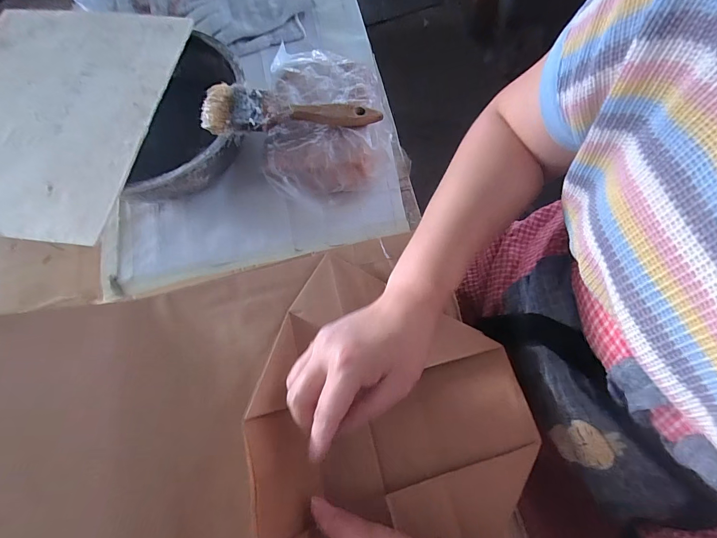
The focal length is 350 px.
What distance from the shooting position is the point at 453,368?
13.07 inches

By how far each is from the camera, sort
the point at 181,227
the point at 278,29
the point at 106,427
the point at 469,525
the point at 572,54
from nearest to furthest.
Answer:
the point at 572,54
the point at 469,525
the point at 106,427
the point at 181,227
the point at 278,29

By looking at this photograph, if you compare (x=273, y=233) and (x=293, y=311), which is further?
(x=273, y=233)

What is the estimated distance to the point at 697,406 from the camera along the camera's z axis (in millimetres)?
193

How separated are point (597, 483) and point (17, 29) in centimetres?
78.7

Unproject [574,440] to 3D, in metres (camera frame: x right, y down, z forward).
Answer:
(0.191, 0.151, 0.306)

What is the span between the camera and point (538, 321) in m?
0.33

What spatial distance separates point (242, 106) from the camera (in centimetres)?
35.3

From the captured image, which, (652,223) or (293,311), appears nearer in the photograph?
(652,223)

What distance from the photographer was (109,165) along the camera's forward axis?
1.156 feet

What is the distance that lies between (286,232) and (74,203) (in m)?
0.19

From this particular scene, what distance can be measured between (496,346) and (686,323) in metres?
0.16

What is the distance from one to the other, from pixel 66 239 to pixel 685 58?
46.3 cm

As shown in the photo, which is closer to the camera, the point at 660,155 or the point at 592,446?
the point at 660,155

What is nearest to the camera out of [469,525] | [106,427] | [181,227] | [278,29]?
[469,525]

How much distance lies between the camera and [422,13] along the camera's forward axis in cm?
149.1

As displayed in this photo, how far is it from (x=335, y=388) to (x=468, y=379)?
15.0 cm

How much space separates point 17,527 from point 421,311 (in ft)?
1.11

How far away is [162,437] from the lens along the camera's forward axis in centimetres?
32.9

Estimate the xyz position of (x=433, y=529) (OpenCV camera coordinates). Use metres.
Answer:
(0.060, 0.202, 0.279)

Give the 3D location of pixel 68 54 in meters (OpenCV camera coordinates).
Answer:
(-0.318, -0.238, 0.406)

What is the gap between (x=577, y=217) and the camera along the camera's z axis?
26.6 cm

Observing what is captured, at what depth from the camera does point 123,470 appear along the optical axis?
315 mm
